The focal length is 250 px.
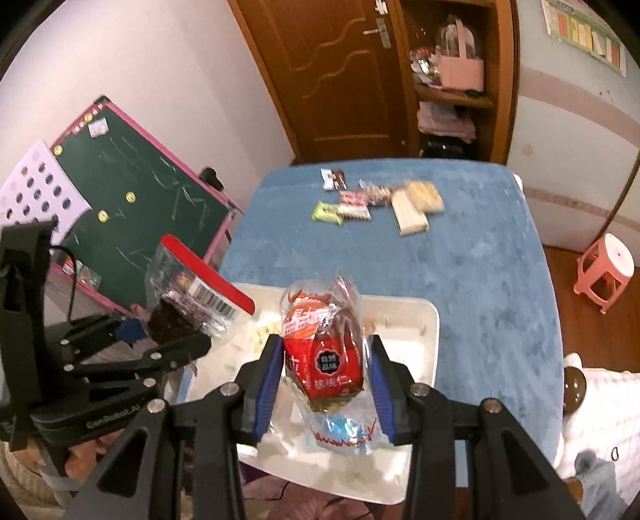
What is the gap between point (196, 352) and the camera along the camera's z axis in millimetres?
154

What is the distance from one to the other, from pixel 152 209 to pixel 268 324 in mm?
555

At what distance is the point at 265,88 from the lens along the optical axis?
1.357m

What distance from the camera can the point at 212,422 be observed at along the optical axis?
59 mm

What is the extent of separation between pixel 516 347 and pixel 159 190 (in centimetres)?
95.3

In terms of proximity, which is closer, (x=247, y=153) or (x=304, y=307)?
(x=304, y=307)

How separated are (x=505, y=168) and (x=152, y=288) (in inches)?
28.07

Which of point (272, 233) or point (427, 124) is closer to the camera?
point (272, 233)

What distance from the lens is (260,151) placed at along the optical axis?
4.742ft

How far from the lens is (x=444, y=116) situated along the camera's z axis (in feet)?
3.216

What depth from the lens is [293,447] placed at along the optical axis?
0.955ft

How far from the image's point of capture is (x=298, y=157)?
1.844 metres

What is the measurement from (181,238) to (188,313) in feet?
2.176

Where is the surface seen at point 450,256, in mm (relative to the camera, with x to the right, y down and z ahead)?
(225, -9, 398)

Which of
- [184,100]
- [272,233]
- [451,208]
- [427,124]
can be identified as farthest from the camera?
[427,124]

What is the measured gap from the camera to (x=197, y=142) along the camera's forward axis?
99.8 centimetres

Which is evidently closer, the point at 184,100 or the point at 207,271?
the point at 207,271

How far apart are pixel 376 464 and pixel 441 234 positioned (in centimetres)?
39.6

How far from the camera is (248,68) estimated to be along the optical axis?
117.1cm

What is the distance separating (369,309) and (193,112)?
1.168 meters

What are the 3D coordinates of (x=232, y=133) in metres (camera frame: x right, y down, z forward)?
(-0.472, -0.695, 1.196)

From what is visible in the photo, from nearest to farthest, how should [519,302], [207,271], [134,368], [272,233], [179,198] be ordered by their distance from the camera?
1. [134,368]
2. [207,271]
3. [519,302]
4. [272,233]
5. [179,198]

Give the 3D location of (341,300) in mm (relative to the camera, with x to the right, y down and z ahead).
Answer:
(10, 19, 116)
